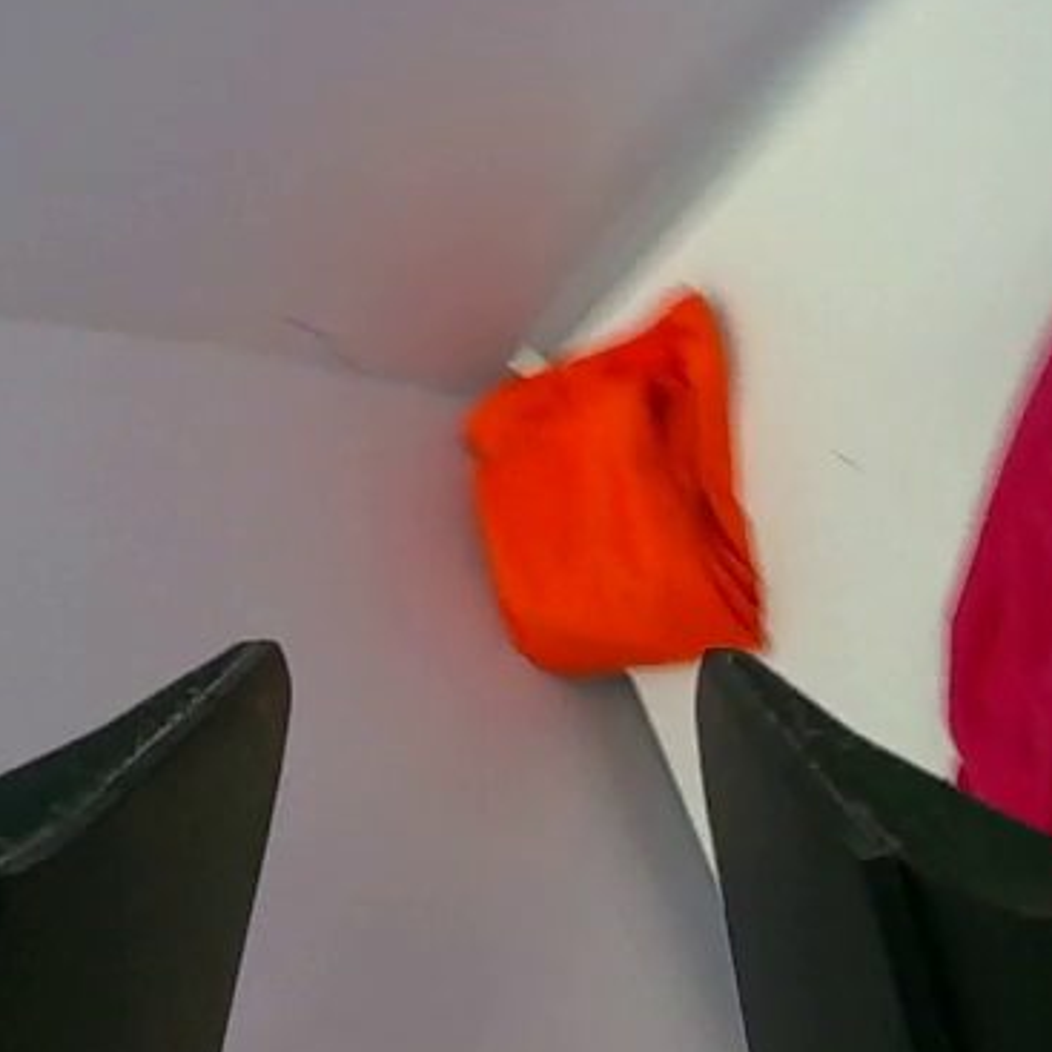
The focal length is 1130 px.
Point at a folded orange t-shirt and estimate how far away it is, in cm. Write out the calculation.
Location: (611, 494)
Endpoints: (592, 352), (633, 670)
Apparent size = √((633 - 592)² + (670 - 352)²) = 321 px
True size ≈ 20.1 cm
Distance = focal length × true size / apparent size = 1130 × 20.1 / 321 = 70.8 cm
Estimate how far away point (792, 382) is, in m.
0.624
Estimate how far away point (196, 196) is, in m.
0.577
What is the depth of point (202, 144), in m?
0.551
